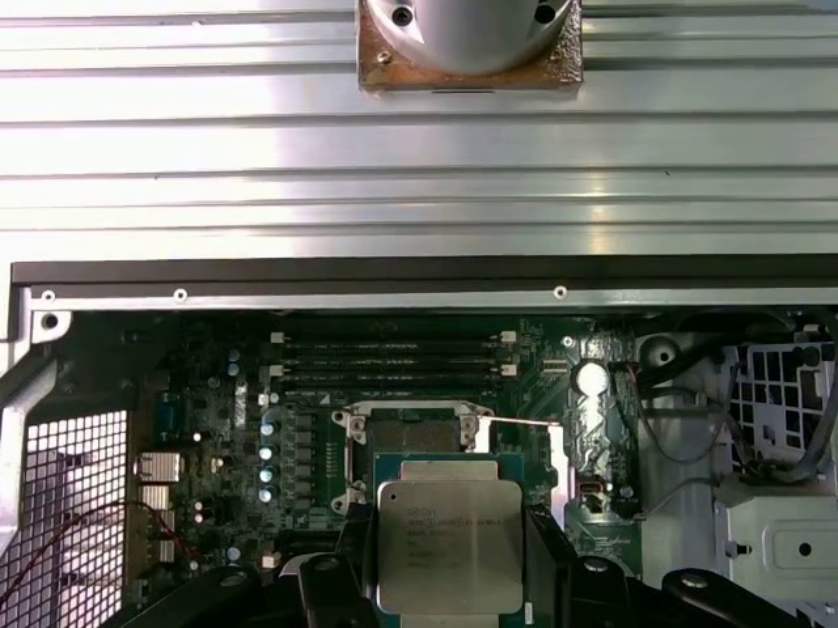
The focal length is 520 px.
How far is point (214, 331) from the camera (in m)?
0.338
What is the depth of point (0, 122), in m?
0.377
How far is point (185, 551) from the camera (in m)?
0.317
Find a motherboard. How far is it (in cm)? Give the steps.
Location: (278, 411)
Edges: (154, 443), (637, 445)
Apparent span = sqrt((637 - 154)^2 + (445 - 443)^2) = 483 px
True span ≈ 30.5 cm
Depth = focal length * true span / apparent span = 520 * 30.5 / 483 = 32.8 cm
